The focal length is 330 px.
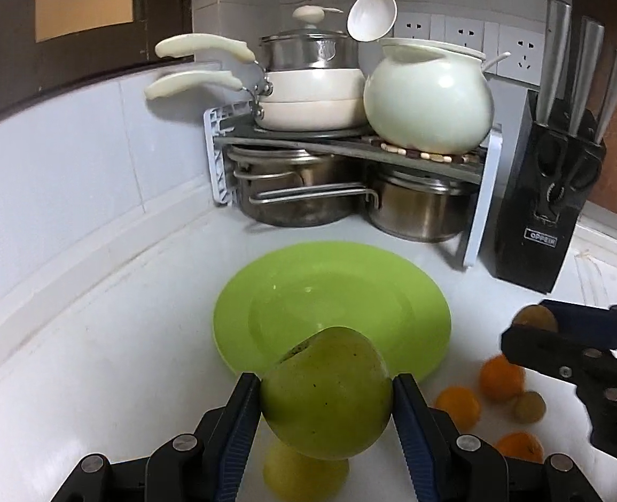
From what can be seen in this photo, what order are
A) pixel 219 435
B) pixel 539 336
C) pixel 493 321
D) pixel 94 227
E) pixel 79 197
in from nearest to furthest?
pixel 219 435 < pixel 539 336 < pixel 493 321 < pixel 79 197 < pixel 94 227

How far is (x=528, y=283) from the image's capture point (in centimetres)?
34.0

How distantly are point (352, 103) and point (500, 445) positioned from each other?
0.410m

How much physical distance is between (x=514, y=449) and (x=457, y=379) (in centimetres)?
9.3

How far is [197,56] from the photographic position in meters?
0.482

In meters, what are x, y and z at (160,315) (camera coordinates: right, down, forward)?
(-0.160, 0.065, 0.325)

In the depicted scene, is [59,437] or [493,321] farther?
[493,321]

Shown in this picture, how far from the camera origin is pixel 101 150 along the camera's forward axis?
0.354m

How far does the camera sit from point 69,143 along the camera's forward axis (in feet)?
1.017

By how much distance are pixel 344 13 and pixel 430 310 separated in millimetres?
432

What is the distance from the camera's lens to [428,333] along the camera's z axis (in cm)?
27.2

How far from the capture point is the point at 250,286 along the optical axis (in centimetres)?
33.7

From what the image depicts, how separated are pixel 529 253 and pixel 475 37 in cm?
34.2

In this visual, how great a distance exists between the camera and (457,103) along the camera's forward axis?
0.293 m

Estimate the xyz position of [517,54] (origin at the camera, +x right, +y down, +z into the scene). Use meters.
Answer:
(0.305, -0.316, 0.361)

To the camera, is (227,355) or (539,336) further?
(227,355)

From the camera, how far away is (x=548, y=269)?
0.320m

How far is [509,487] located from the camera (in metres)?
0.053

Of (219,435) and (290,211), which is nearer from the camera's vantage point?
(219,435)

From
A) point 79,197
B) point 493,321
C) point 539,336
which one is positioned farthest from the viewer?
point 79,197

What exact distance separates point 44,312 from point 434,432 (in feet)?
1.426

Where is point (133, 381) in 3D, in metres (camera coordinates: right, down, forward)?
(-0.161, 0.112, 0.250)

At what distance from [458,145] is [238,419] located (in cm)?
34.7
